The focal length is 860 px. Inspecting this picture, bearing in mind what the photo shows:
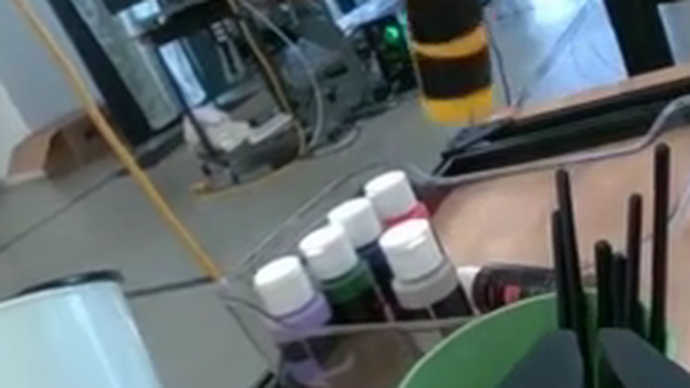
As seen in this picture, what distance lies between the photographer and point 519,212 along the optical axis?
671 millimetres

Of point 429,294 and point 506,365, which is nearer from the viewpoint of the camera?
point 506,365

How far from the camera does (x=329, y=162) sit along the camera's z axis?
14.348ft

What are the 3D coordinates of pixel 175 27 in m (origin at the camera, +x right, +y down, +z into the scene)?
(-0.864, -0.878, 4.761)

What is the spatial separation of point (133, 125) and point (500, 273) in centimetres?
521.7

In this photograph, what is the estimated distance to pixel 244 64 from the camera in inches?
197.55

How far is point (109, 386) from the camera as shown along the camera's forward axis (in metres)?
0.256

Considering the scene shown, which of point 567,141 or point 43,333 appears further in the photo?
point 567,141

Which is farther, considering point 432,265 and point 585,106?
point 585,106

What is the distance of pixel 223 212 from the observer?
14.009 ft

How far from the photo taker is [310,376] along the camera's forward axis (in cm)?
46.8

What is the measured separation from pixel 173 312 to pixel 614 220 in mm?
2922

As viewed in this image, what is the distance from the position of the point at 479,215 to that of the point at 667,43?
568mm

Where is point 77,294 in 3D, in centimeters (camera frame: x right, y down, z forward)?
(-7.4, 2.9, 25.8)

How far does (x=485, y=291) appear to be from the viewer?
512mm

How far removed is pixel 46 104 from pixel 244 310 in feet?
19.965

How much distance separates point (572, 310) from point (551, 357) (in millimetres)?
171

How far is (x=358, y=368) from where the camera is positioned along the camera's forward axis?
44.3cm

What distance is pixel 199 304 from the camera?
3.300 m

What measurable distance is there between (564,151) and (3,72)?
592.5cm

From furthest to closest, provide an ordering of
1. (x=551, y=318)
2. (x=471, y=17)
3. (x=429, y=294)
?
(x=429, y=294) → (x=471, y=17) → (x=551, y=318)

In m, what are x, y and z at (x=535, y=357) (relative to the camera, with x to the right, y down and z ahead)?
(0.021, 0.018, 0.092)

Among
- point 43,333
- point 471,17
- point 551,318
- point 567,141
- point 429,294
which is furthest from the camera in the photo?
point 567,141
